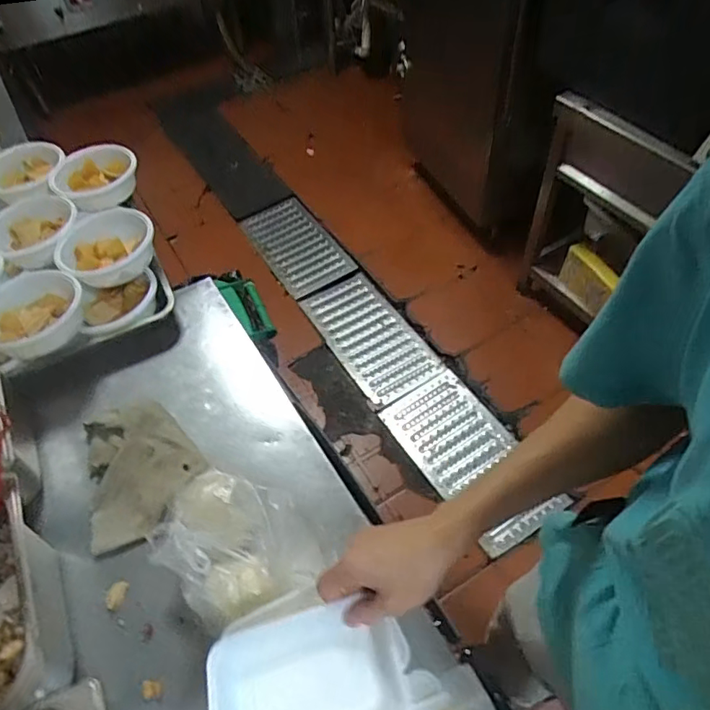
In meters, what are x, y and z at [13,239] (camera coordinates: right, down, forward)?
(-0.686, -0.231, 1.074)

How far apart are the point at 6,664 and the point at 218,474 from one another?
0.312 m

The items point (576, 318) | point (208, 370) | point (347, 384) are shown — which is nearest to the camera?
point (208, 370)

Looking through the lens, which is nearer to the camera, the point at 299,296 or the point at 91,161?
the point at 91,161

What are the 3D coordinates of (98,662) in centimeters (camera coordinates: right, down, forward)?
(-31.0, 37.1, 64.5)

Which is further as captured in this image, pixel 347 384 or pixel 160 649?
pixel 347 384

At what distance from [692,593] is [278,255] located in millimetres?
2093

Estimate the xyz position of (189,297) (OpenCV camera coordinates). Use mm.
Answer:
(-317, -110, 1022)

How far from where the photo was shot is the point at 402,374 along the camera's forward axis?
1.843 metres

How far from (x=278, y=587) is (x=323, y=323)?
1.449m

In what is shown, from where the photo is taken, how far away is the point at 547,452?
0.459m

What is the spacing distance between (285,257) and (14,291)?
1367mm

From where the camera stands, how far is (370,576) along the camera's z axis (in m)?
0.461

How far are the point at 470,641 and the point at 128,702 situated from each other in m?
0.968

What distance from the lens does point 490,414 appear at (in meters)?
1.708

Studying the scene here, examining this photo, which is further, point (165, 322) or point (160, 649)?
point (165, 322)

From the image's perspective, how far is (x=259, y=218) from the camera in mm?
2412

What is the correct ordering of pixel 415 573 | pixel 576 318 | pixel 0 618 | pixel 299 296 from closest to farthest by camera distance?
pixel 415 573 → pixel 0 618 → pixel 576 318 → pixel 299 296

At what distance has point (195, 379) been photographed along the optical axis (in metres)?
0.893

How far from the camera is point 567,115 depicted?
1651 mm

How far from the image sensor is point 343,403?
1784 millimetres

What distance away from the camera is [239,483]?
67.8cm

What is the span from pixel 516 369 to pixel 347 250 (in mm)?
1017
